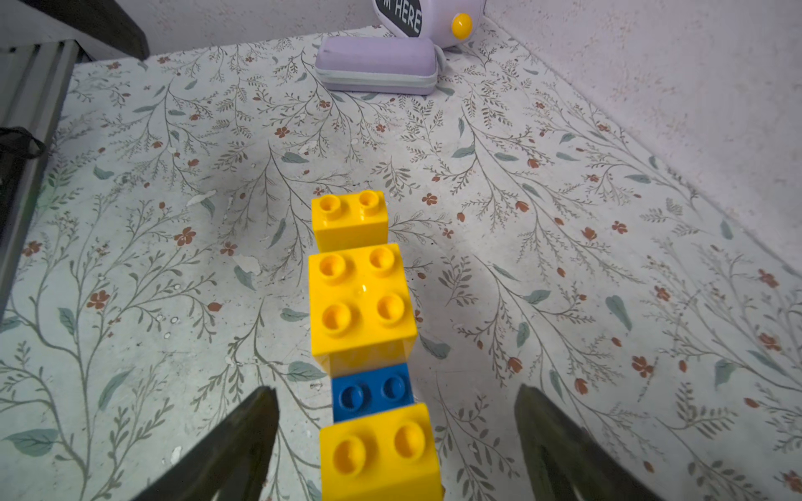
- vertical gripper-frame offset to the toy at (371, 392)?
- Offset is 0.2 centimetres up.
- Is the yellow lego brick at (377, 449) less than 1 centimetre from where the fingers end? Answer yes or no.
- no
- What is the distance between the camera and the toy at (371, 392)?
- Somewhere near 9.7 centimetres.
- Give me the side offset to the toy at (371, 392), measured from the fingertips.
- 1.0 centimetres left or so.
